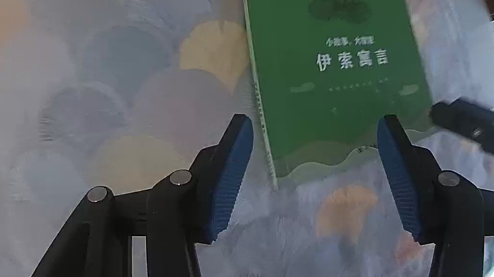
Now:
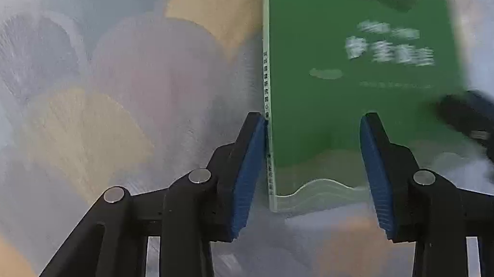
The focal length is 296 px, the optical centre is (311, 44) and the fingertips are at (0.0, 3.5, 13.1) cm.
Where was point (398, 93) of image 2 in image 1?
[360, 91]
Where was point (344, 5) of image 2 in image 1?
[310, 30]
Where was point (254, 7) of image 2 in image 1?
[243, 47]
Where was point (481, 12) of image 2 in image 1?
[433, 6]
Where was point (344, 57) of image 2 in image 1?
[314, 71]
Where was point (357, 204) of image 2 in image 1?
[338, 174]
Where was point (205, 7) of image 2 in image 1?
[208, 56]
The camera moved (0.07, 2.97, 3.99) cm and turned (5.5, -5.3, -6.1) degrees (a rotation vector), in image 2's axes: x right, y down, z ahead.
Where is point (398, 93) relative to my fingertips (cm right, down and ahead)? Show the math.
Match in image 1: (360, 91)
Lens distortion: small
With the camera's turn undone = (360, 91) rotated by (-5.5, 5.3, 6.1) degrees = (383, 129)
Shift in y = 129 − 93 = 36 px
Pixels from centre = 129 − 44 = 85 px
Depth = (focal length × move down − pixels from centre × move ahead) ÷ shift = (296 × 2.97 − 85 × 3.99) ÷ 36 = (879.12 − 339.15) ÷ 36 = 539.97 ÷ 36 = 15.0 cm
Right of the camera ≈ 4.6 cm
Down from the camera ≈ 2.6 cm
Offset = (right, down, depth) − fingertips = (4.6, 2.6, 15.0) − (0.0, 3.5, 13.1) = (4.6, -0.9, 1.9) cm
Would the fingertips close on that exact spot? no
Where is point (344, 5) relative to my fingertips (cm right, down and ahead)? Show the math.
Match in image 1: (310, 30)
Lens distortion: small
With the camera's turn undone = (310, 30) rotated by (-5.5, 5.3, 6.1) degrees = (337, 60)
Shift in y = 60 − 5 = 55 px
Pixels from centre = 60 − 44 = 16 px
Depth = (focal length × move down − pixels from centre × move ahead) ÷ shift = (296 × 2.97 − 16 × 3.99) ÷ 55 = (879.12 − 63.84) ÷ 55 = 815.28 ÷ 55 = 14.8 cm
Right of the camera = (x − centre x) × depth ÷ focal length = (344 − 311) × 14.8 ÷ 296 = 1.7 cm
Down from the camera = (y − centre y) × depth ÷ focal length = (5 − 44) × 14.8 ÷ 296 = -2.0 cm
Offset = (right, down, depth) − fingertips = (1.7, -2.0, 14.8) − (0.0, 3.5, 13.1) = (1.7, -5.5, 1.7) cm
Would the fingertips close on that exact spot? no
